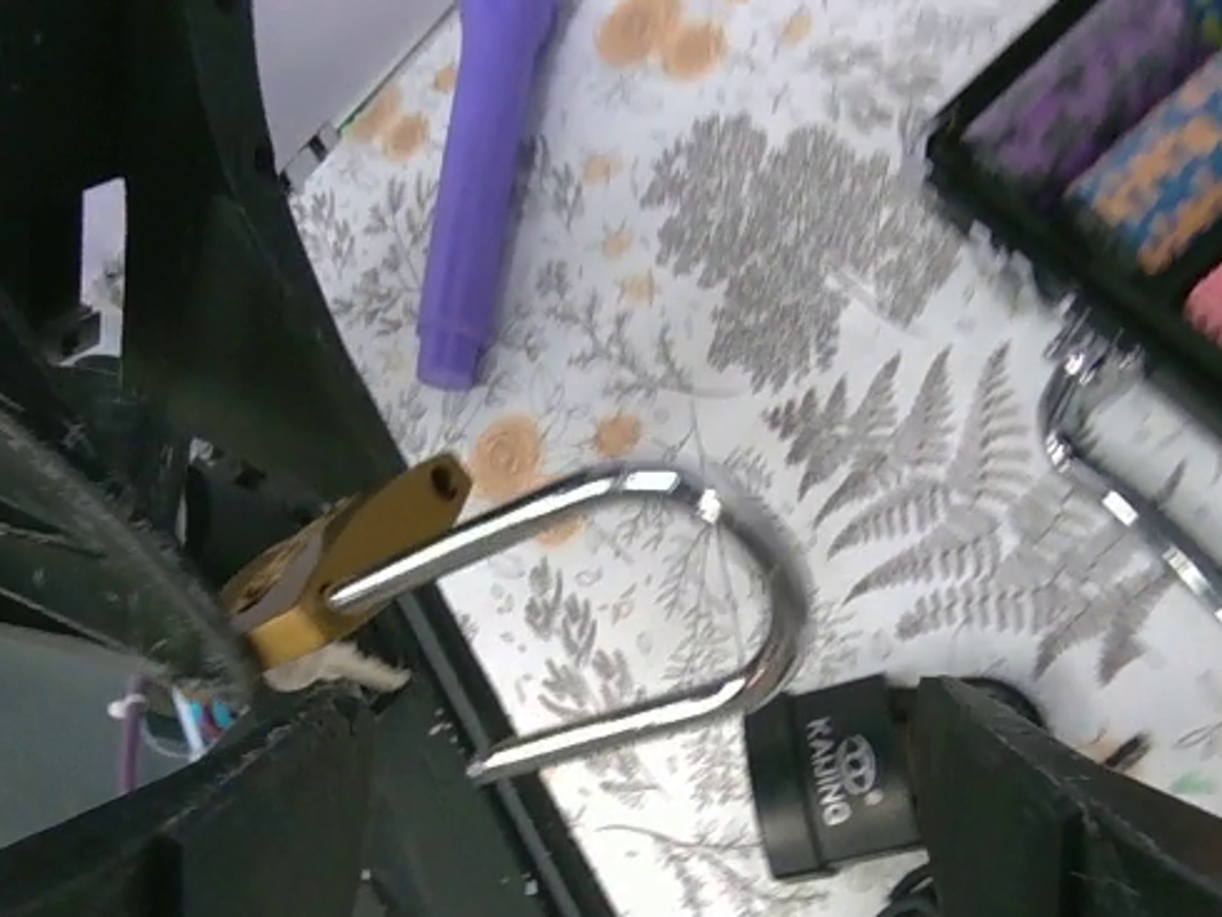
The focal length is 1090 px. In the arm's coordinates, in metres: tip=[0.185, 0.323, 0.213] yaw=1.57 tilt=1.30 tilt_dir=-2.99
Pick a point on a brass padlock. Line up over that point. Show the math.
Brass padlock: pixel (383, 523)
Spot straight below the gripper: (1002, 856)
Offset right in the image ~ -0.062 m
Offset up in the image ~ 0.045 m
Image right, in the arm's axes = (cos(yaw), sin(yaw)) = (cos(1.57), sin(1.57)) = (0.001, 1.000)
Image up, in the arm's axes = (-sin(yaw), cos(yaw)) = (-1.000, 0.001)
Move = offset right * image right + offset up * image up = -0.062 * (0.001, 1.000) + 0.045 * (-1.000, 0.001) = (-0.045, -0.062) m
Goal = tip + move = (0.185, 0.323) + (-0.045, -0.062) = (0.140, 0.261) m
Distance to move = sqrt((-0.045)**2 + (-0.062)**2) = 0.077 m
Lined up already (within 0.02 m)? 0.077 >= 0.02, so no
